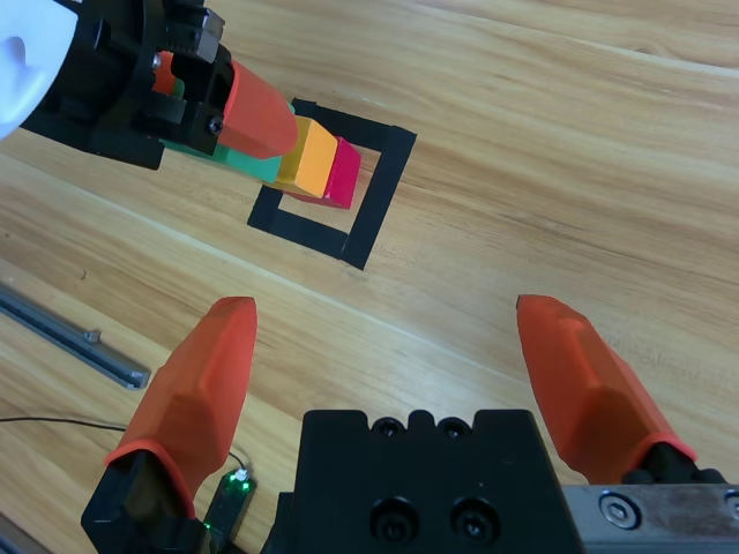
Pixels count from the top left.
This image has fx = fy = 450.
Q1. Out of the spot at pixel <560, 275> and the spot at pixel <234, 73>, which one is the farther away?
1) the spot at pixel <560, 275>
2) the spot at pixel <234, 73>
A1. 1)

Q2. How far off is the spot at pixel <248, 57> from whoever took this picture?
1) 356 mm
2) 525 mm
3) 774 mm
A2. 1)

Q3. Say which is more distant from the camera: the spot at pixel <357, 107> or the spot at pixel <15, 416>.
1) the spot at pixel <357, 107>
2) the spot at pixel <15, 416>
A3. 2)

